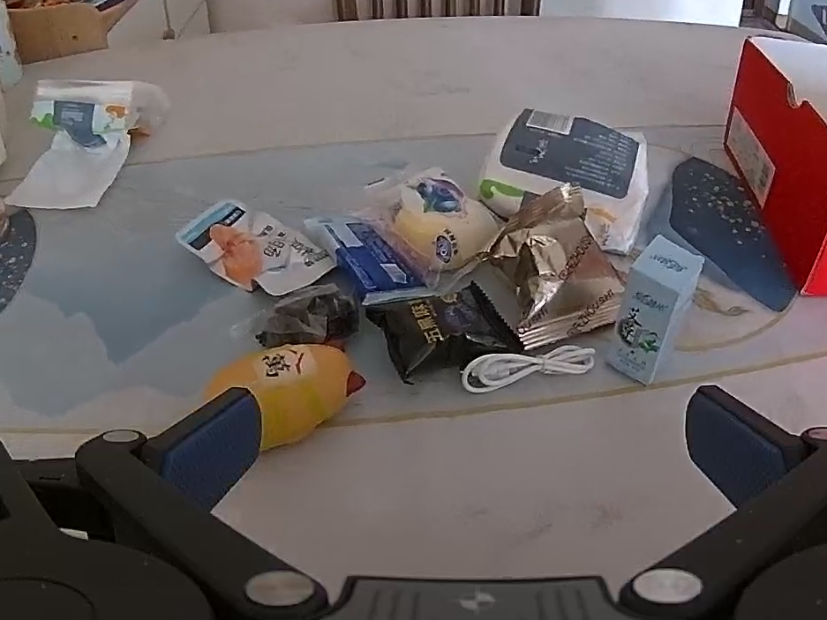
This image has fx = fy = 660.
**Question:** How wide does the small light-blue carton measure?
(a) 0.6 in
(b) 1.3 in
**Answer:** (b) 1.3 in

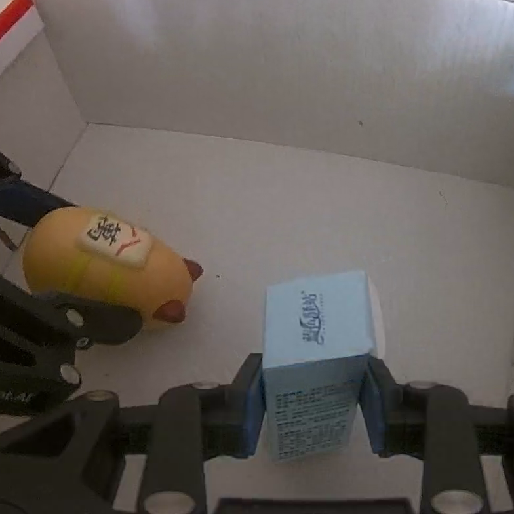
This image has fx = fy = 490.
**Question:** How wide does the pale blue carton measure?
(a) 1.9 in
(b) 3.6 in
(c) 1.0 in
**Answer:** (c) 1.0 in

